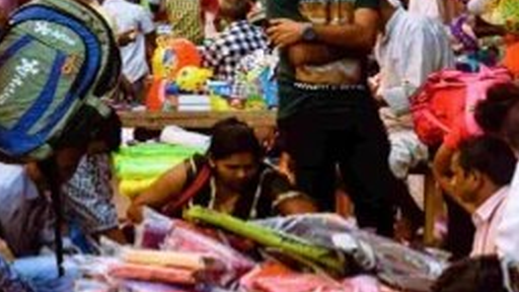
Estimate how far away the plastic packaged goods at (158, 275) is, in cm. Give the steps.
Edge pixels: (107, 270), (198, 279)
True span ≈ 32.6 cm
Span in pixels = √((198 − 107)² + (279 − 270)²) = 91 px
Focal length ≈ 1790 px
Distance = focal length × true span / span in pixels = 1790 × 32.6 / 91 = 641.3 cm
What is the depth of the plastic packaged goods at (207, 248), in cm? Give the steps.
Edge pixels: (171, 220), (250, 269)
True span ≈ 35.9 cm
Span in pixels = √((250 − 171)² + (269 − 220)²) = 93 px
Distance = focal length × true span / span in pixels = 1790 × 35.9 / 93 = 691.0 cm
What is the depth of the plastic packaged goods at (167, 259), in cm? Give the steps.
Edge pixels: (115, 256), (207, 263)
True span ≈ 33.2 cm
Span in pixels = √((207 − 115)² + (263 − 256)²) = 92 px
Distance = focal length × true span / span in pixels = 1790 × 33.2 / 92 = 646.0 cm
